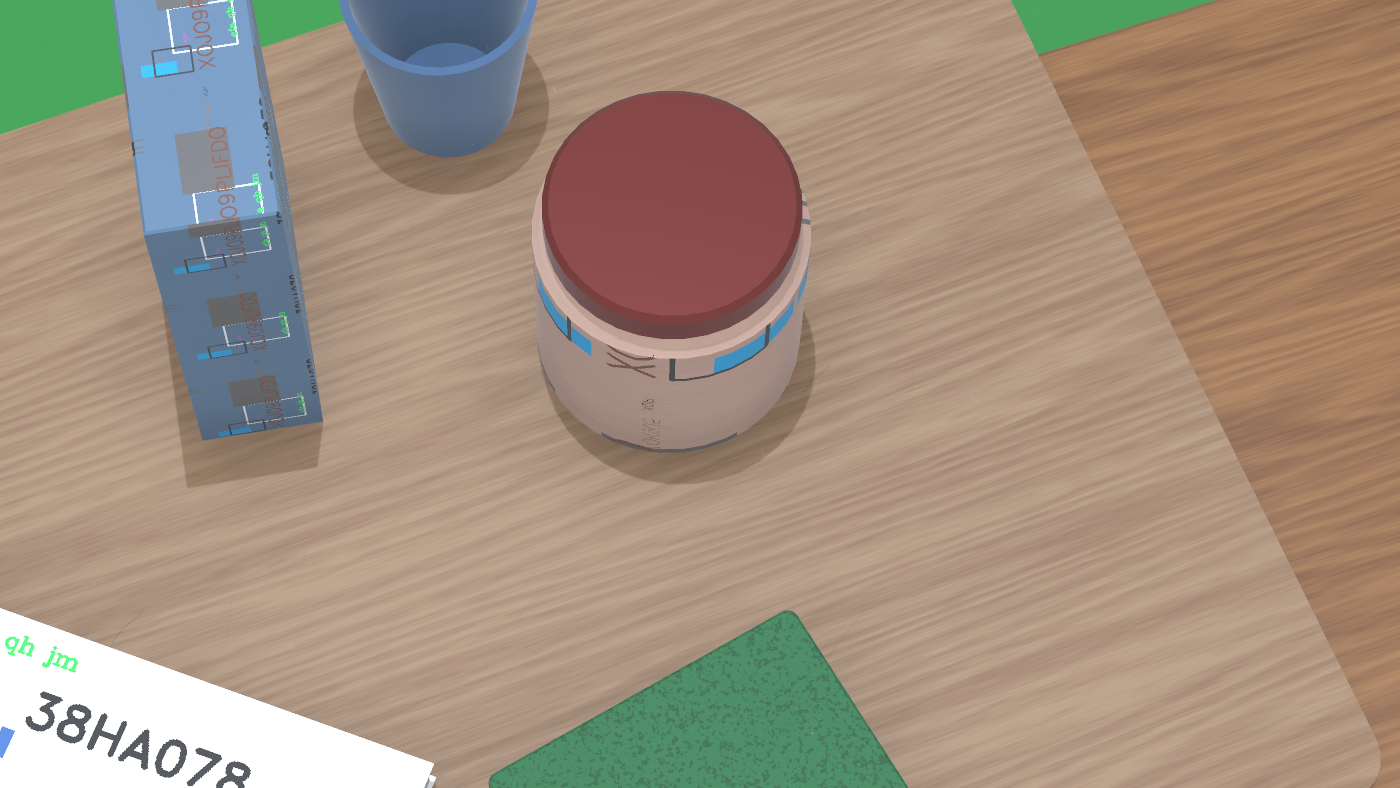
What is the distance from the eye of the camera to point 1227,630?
1.133 metres

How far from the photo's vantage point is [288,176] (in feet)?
3.912

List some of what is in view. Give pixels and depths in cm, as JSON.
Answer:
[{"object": "cup", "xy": [450, 94], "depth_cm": 114.0}]

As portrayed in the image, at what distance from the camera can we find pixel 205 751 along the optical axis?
109.4cm

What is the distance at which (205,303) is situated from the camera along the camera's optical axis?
105.8 centimetres

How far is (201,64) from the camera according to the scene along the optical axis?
103.2 cm

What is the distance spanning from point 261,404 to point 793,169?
194 millimetres

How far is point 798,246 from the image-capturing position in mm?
1090

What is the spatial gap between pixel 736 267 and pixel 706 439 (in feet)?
0.299

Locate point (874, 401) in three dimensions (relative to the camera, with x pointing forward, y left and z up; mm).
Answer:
(1163, -58, -3)

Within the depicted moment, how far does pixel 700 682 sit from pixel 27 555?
229 mm

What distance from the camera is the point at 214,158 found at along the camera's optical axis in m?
1.020

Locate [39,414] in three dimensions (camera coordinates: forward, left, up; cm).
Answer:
(115.5, 22.0, -0.7)

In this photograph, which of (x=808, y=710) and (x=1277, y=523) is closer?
(x=808, y=710)

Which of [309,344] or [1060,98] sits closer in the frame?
[309,344]

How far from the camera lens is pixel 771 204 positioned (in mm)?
1077

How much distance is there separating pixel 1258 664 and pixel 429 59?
13.85 inches
